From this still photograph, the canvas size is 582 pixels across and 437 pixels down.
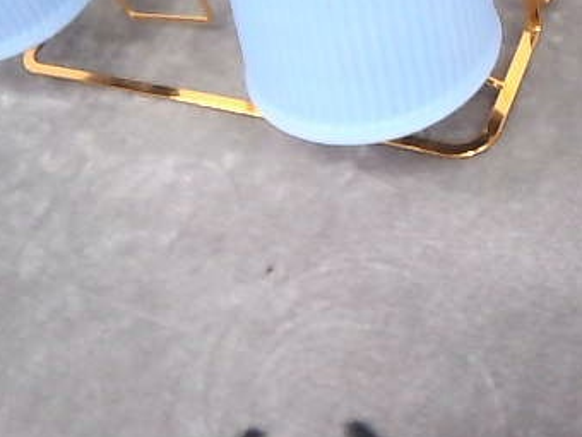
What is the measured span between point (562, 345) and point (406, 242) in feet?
0.197

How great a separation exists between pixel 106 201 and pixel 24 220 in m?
0.036

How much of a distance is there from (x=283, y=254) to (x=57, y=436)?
0.096 m

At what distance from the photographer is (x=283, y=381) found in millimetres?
239

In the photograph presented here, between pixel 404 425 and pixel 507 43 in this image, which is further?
pixel 507 43

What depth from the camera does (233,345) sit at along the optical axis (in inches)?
9.91

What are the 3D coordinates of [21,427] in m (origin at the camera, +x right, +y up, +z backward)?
(-0.090, -0.070, -0.258)

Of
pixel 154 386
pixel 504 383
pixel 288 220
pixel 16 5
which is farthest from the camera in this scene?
pixel 16 5

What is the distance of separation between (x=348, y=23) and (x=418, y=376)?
103mm

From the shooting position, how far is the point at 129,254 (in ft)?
0.940

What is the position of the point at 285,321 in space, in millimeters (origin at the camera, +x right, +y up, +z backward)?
(-2, -34, -251)

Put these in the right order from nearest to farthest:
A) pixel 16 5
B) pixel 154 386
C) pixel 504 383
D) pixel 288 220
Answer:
1. pixel 504 383
2. pixel 154 386
3. pixel 288 220
4. pixel 16 5

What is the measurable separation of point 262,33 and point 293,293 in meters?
0.086

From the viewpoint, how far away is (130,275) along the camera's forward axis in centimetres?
28.1

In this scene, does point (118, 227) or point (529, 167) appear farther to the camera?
point (118, 227)

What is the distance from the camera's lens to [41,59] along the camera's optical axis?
36.8 centimetres

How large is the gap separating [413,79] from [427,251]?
0.060m

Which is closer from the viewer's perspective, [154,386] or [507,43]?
[154,386]

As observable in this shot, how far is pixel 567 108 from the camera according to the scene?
266 mm

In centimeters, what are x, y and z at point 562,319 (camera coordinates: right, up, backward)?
(8.0, -3.0, -22.5)

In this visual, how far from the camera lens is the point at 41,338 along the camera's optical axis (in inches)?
10.88

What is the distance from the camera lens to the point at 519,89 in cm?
27.7

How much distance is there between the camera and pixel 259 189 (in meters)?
0.286
